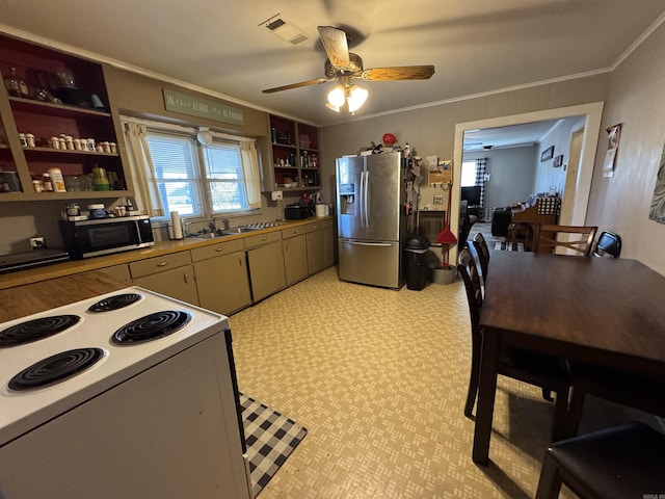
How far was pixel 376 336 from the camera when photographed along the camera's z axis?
240cm

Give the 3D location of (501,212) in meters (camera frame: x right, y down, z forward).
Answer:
(3.89, -0.85, 6.11)

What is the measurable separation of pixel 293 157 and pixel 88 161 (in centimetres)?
243

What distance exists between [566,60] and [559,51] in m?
0.28

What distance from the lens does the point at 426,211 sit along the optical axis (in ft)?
12.5

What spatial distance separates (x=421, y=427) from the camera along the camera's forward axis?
148cm

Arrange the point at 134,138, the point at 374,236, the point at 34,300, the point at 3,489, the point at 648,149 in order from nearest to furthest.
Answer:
the point at 3,489
the point at 34,300
the point at 648,149
the point at 134,138
the point at 374,236

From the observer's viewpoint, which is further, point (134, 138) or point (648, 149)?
point (134, 138)

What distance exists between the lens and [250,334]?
98.9 inches

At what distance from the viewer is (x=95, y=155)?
7.02 ft

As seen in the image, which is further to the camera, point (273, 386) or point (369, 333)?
point (369, 333)

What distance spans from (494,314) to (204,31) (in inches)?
95.2

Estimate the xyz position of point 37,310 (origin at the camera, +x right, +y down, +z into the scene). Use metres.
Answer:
(-1.28, 0.27, 1.16)

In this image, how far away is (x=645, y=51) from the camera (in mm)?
1996

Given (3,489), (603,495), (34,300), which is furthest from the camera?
(34,300)

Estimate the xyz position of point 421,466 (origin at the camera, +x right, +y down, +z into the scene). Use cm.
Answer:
(43, 105, 129)

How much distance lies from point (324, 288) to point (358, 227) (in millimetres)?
941

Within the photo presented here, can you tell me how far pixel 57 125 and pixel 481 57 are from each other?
3480mm

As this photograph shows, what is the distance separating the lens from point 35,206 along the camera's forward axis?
2006 millimetres

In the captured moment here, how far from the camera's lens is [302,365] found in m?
2.05

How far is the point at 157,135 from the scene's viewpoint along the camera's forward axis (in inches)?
107

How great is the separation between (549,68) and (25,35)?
415 cm

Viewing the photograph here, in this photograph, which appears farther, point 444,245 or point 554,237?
point 444,245
